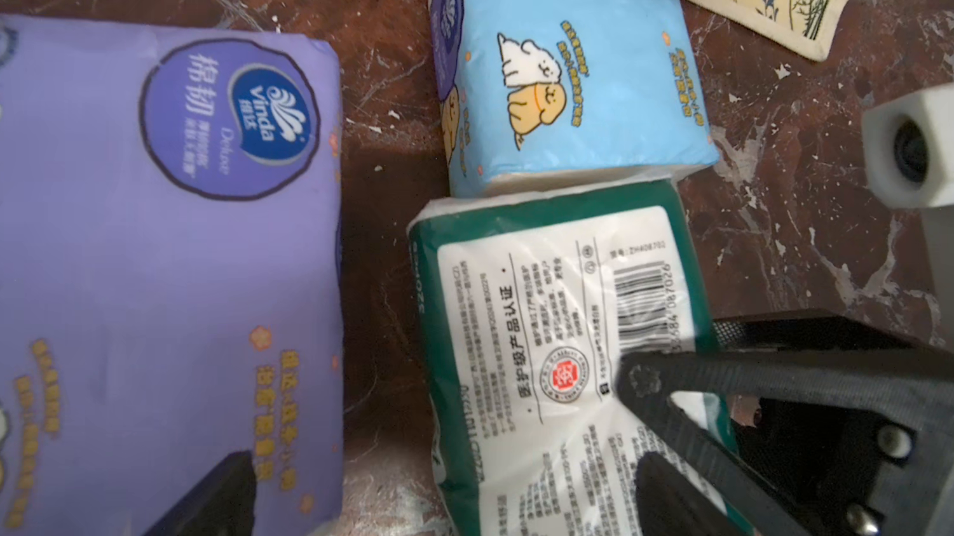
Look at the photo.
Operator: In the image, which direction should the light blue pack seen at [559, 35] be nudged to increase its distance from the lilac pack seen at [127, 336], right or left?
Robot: right
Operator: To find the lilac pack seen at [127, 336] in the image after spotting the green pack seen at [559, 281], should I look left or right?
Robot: left
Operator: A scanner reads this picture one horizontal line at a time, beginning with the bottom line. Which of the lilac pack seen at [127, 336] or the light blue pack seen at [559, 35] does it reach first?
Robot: the lilac pack
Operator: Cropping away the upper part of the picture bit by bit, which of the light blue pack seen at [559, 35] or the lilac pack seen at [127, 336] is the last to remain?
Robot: the lilac pack
